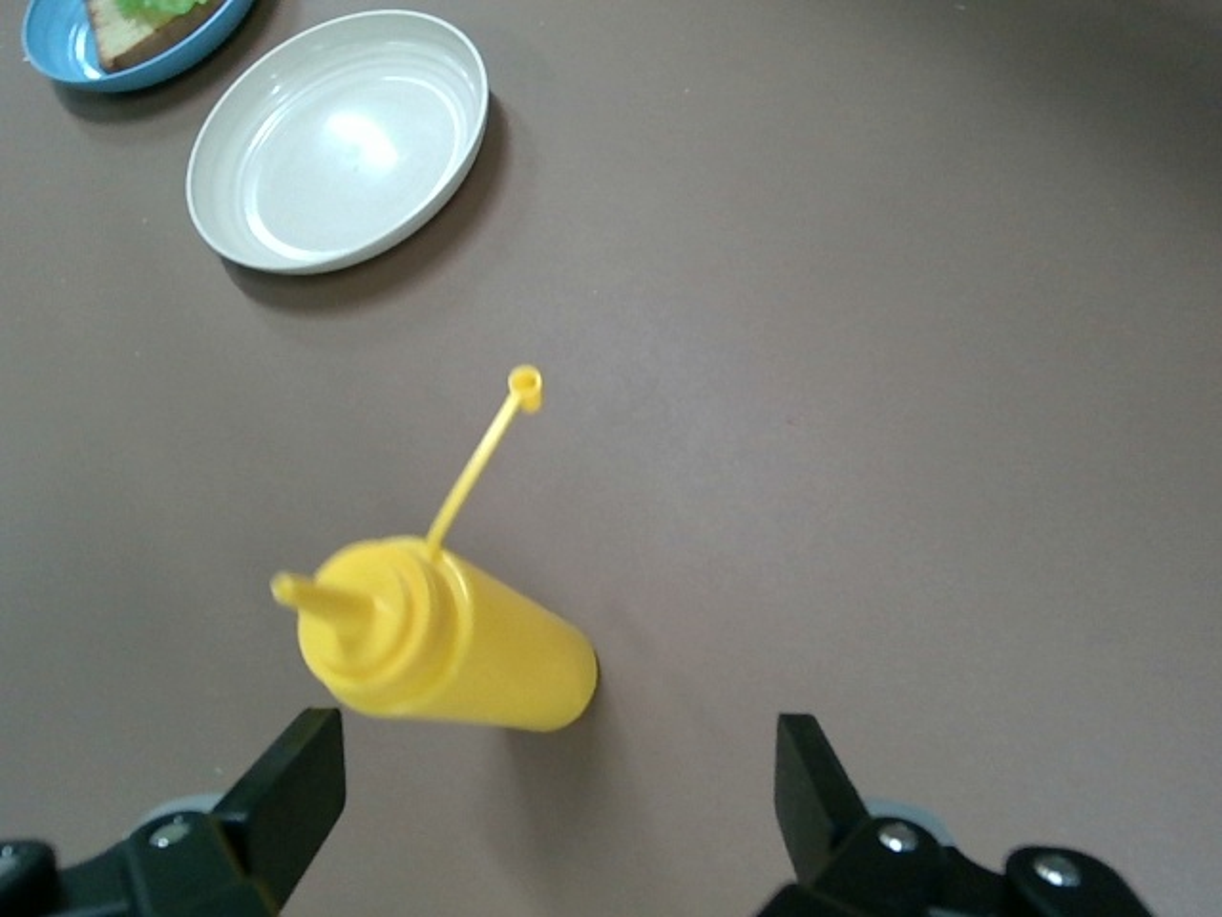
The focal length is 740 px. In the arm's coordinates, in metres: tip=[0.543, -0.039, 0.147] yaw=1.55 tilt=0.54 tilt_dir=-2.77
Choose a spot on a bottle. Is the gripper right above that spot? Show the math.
Bottle: pixel (409, 631)
Going straight down, the gripper lands at: (669, 739)
Error right in the image ≈ -0.038 m
Error up in the image ≈ 0.023 m
Image right, in the arm's axes = (cos(yaw), sin(yaw)) = (cos(1.55), sin(1.55)) = (0.021, 1.000)
Image up, in the arm's axes = (-sin(yaw), cos(yaw)) = (-1.000, 0.021)
Move = error right × image right + error up × image up = -0.038 × (0.021, 1.000) + 0.023 × (-1.000, 0.021) = (-0.024, -0.038) m
Goal = tip + move = (0.543, -0.039) + (-0.024, -0.038) = (0.519, -0.077) m
Length of the move = √((-0.024)² + (-0.038)²) = 0.045 m
Lined up (within 0.02 m)? 0.045 ≥ 0.02, so no
